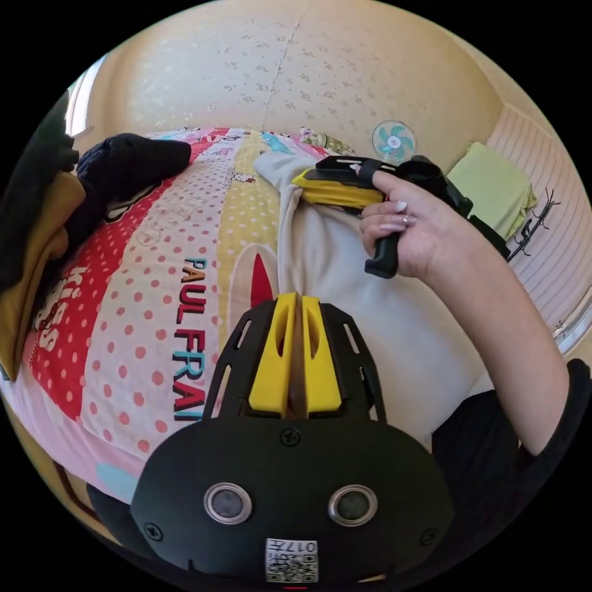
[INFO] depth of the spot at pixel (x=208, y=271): 0.149 metres
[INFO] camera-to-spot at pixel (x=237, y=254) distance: 0.171 metres
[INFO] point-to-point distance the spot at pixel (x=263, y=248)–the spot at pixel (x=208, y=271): 0.067 metres
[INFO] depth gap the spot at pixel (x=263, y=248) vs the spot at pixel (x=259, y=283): 0.029 metres
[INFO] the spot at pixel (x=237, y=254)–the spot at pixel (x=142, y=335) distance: 0.116 metres
